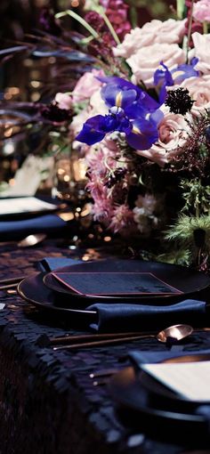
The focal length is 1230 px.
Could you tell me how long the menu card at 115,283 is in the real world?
0.5 ft
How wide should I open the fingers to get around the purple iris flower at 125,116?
0.3 ft
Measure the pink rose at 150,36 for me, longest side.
0.4 ft
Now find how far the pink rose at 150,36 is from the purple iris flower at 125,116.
0.9 ft
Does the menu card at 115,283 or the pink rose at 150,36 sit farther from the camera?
the pink rose
